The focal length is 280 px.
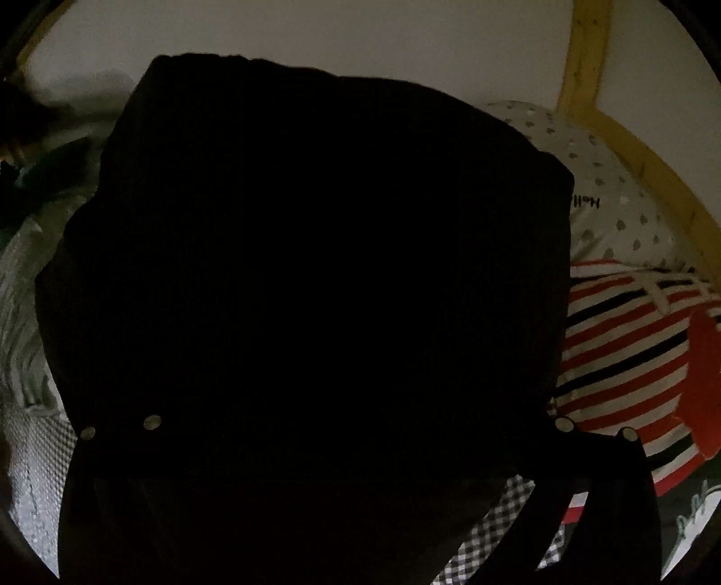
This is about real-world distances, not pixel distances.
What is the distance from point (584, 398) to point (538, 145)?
391mm

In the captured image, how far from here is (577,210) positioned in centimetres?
27.4

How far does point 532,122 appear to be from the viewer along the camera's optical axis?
1.259ft

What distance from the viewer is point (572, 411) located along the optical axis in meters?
0.21

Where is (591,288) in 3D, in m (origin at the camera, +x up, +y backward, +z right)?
(0.007, -0.245, 0.280)

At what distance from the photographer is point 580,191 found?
10.84 inches

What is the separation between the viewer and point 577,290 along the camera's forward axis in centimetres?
25.8

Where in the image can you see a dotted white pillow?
[600, 189]

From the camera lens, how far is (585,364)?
221mm

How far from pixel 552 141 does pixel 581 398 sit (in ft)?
1.34

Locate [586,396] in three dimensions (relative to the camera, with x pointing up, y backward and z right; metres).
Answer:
(-0.110, -0.206, 0.245)

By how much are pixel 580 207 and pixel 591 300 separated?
0.434ft

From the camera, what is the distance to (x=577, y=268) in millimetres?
265

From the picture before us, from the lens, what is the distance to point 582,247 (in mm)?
265
